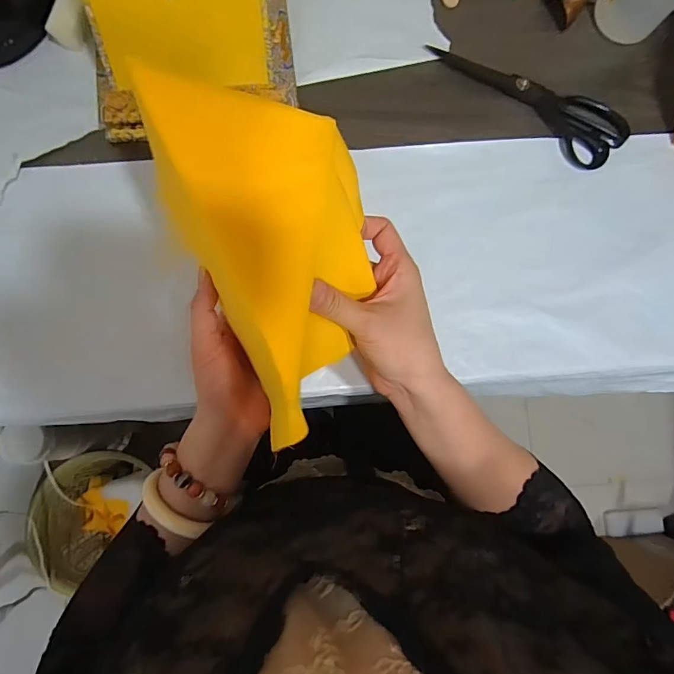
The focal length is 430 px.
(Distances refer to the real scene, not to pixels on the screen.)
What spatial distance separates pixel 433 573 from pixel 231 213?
9.42 inches

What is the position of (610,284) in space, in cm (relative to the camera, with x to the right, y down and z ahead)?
(30.9, -5.9, 48.3)

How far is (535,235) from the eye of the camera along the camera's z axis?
479 mm

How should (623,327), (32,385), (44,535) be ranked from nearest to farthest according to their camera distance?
(32,385)
(623,327)
(44,535)

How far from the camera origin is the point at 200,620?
0.25m

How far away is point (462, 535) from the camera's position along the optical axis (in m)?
0.29

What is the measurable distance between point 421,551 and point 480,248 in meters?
0.32

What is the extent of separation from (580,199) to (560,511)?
13.37 inches

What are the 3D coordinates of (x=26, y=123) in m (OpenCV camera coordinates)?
(-0.333, -0.229, 0.459)

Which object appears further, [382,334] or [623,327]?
[623,327]

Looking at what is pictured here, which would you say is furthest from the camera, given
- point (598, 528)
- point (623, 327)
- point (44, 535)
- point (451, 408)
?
point (598, 528)

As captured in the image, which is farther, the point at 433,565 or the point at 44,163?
the point at 44,163

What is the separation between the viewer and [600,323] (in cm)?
47.8

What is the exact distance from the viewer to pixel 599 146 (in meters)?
0.48

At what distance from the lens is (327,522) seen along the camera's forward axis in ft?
1.03

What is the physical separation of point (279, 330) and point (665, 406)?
1.34 m

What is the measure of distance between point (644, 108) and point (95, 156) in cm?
61.7

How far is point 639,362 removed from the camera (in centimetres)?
46.9

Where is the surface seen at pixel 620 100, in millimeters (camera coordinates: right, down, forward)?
(335, -279, 505)

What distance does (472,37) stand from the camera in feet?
1.68

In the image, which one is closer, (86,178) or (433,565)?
(433,565)

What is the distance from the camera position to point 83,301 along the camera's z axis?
1.459 feet

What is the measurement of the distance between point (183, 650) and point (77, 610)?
0.17 meters
